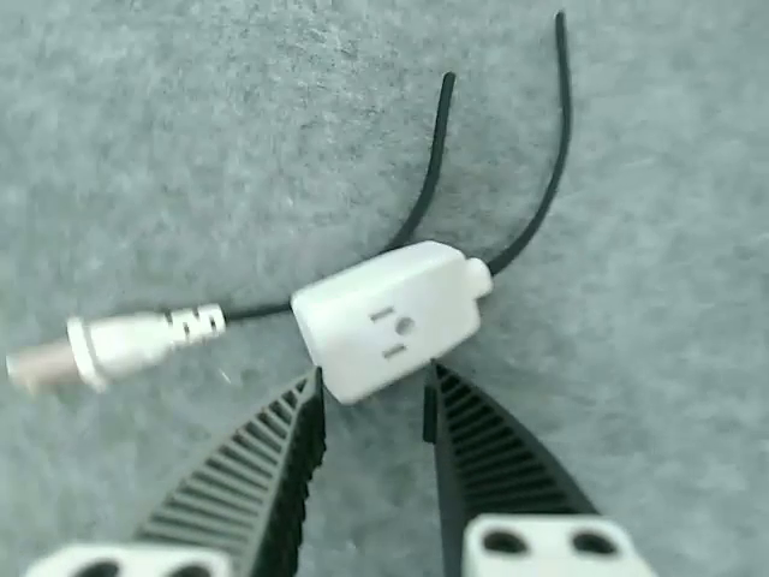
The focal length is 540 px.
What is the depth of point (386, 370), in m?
0.150
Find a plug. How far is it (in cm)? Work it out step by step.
Position in the image: (375, 321)
Endpoints: (310, 354), (486, 266)
Size in pixels = √((486 − 310)² + (354 − 266)²) = 197 px
Actual size ≈ 5.7 cm
Depth = focal length × actual size ÷ size in pixels = 540 × 5.7 ÷ 197 = 15.6 cm
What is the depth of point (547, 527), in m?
0.075
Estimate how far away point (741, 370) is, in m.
0.189
